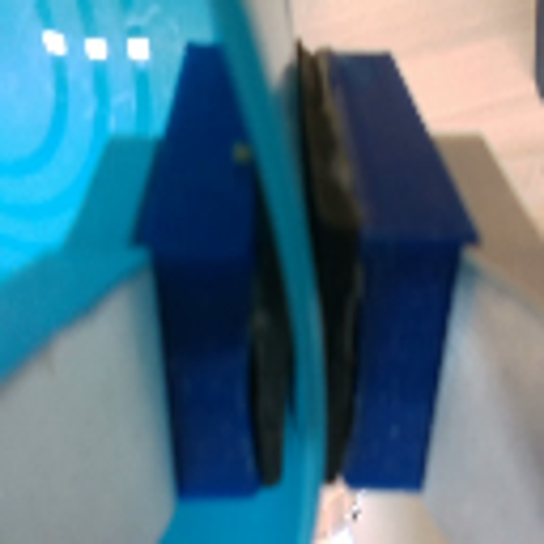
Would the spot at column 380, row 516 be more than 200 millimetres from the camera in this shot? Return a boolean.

true

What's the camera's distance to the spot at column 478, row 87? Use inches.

13.5 inches

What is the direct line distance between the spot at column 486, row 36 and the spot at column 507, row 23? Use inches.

0.5 inches

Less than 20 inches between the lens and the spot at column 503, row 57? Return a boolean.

true

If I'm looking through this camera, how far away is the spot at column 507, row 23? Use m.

0.325 metres

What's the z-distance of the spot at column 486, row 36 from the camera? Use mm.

328 millimetres

